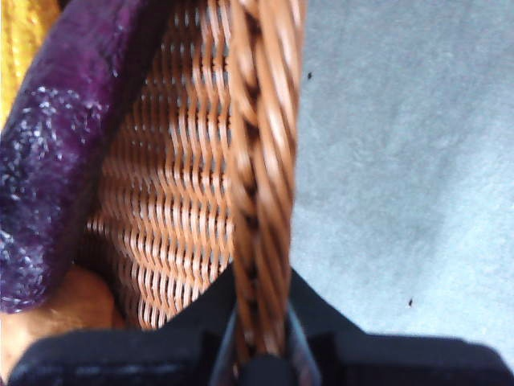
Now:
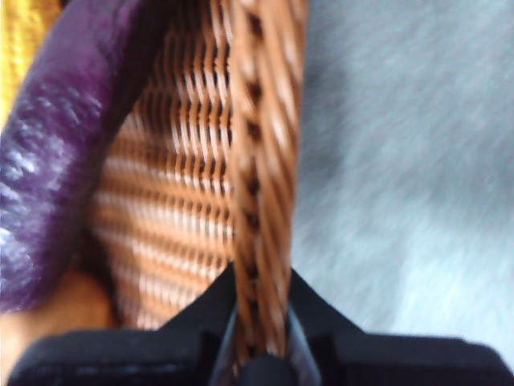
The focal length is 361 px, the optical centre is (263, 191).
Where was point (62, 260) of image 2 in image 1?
moved
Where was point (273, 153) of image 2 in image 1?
moved
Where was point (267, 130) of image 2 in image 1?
moved
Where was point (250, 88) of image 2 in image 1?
moved
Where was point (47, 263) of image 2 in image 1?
moved
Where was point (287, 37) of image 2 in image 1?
moved
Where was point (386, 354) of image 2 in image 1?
on the gripper
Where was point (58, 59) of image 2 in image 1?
moved
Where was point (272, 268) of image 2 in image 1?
moved
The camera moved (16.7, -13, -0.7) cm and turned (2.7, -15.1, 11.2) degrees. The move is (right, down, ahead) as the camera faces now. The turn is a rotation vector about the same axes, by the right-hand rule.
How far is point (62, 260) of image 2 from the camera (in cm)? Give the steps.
Match in image 1: it moved, so can't triangulate
Depth ~ 14.0 cm
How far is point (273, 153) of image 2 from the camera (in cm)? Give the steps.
Match in image 1: it moved, so can't triangulate
Depth ~ 8.1 cm
